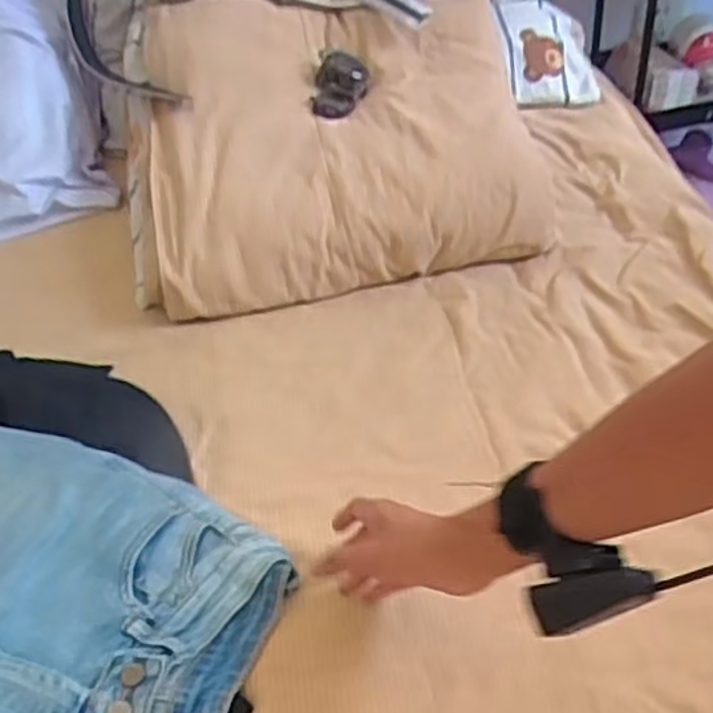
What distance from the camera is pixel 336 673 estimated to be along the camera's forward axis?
1.917 feet

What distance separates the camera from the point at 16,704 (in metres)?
0.560

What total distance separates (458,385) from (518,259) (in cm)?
19.7

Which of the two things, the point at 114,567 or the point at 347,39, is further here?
the point at 347,39

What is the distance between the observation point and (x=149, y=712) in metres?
0.559

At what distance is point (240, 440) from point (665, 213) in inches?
21.65

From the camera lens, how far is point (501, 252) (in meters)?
0.930

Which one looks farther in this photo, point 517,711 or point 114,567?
point 114,567

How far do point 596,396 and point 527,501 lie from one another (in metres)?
0.362

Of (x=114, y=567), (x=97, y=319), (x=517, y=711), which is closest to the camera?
(x=517, y=711)

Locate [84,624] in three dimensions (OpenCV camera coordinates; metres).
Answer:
(-0.201, 0.199, 0.614)

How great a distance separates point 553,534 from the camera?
0.442 metres

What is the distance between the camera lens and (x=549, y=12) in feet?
3.952

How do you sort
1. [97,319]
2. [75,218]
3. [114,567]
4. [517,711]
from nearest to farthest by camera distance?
[517,711] < [114,567] < [97,319] < [75,218]

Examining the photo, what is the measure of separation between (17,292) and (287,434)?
371 millimetres

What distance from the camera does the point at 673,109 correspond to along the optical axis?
1.314 m

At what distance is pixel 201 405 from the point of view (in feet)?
2.644

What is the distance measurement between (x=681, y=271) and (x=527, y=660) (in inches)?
19.08

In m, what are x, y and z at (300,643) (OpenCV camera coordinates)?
(-0.041, 0.214, 0.608)

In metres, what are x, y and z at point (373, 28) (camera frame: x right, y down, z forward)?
(0.023, -0.390, 1.061)

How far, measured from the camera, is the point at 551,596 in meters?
0.454

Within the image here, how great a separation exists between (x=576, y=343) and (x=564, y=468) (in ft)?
1.432

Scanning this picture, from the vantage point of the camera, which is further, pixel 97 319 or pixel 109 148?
pixel 109 148
